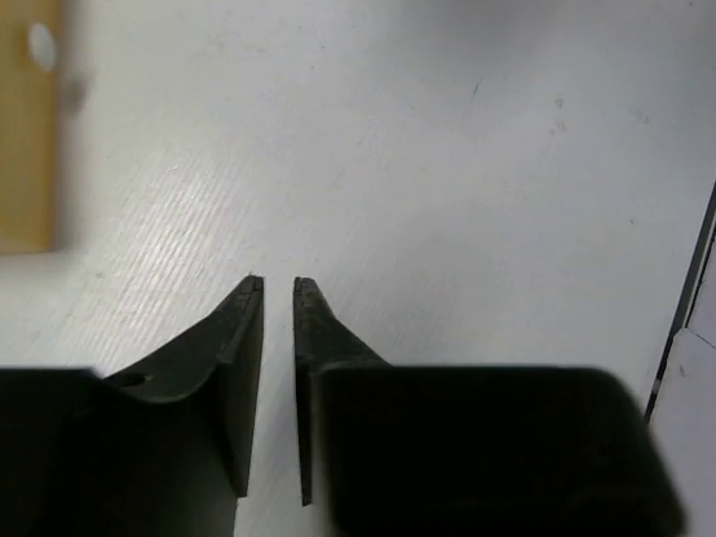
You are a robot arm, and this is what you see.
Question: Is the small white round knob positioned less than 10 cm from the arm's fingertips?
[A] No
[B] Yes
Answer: [A]

